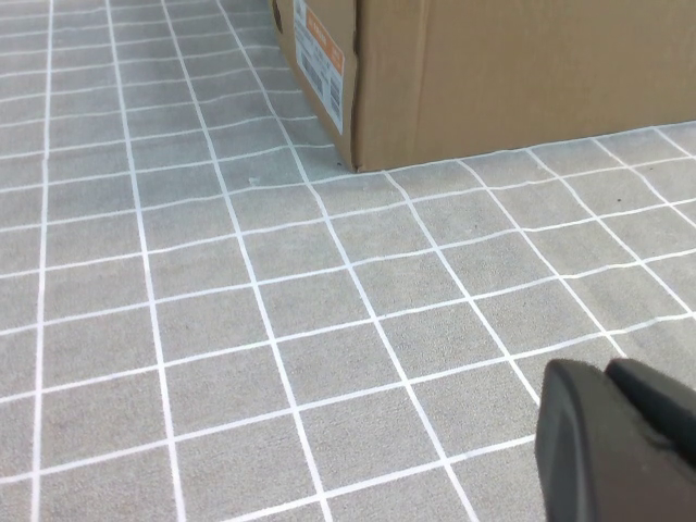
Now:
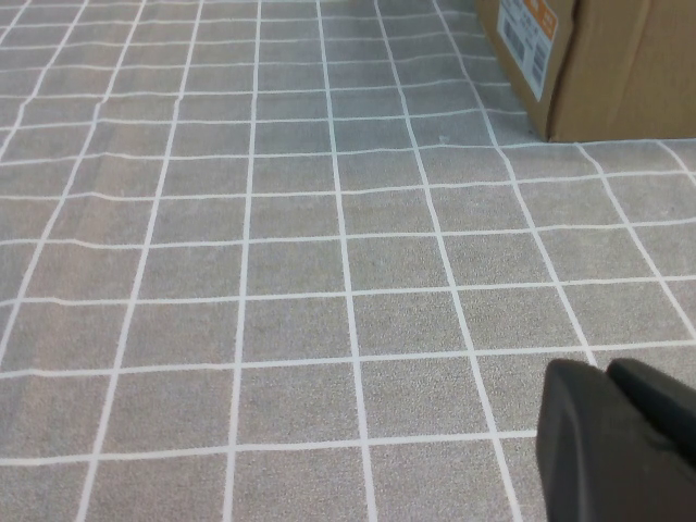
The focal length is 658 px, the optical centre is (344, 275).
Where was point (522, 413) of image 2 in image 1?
[348, 466]
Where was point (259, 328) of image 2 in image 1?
[59, 425]
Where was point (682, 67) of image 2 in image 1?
[466, 89]
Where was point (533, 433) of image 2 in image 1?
[361, 483]
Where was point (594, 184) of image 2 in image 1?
[402, 211]
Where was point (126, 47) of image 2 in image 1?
out of view
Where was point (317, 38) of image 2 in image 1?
[113, 85]
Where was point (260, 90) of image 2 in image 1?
[52, 148]
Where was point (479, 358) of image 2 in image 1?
[302, 413]
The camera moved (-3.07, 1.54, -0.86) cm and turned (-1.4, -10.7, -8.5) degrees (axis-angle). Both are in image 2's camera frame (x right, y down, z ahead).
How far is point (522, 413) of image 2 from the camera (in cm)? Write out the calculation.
In image 1: (348, 466)
Lens distortion: small
Corrected for the turn = (348, 466) rotated by (1.4, 10.7, 8.5) degrees = (444, 459)
Shift in x = 444 - 522 = -78 px
Pixels from centre = 444 - 344 = 100 px
Depth = (focal length * move right - pixels from centre * move ahead) / shift = (658 * (-3.07) - 100 * (-0.86)) / (-78) = (-2020.06 - (-86)) / (-78) = -1934.06 / (-78) = 24.8 cm
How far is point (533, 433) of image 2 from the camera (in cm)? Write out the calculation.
In image 1: (361, 483)
Lens distortion: small
Corrected for the turn = (361, 483) rotated by (1.4, 10.7, 8.5) degrees = (454, 478)
Shift in x = 454 - 533 = -79 px
Pixels from centre = 454 - 344 = 110 px
Depth = (focal length * move right - pixels from centre * move ahead) / shift = (658 * (-3.07) - 110 * (-0.86)) / (-79) = (-2020.06 - (-94.6)) / (-79) = -1925.46 / (-79) = 24.4 cm
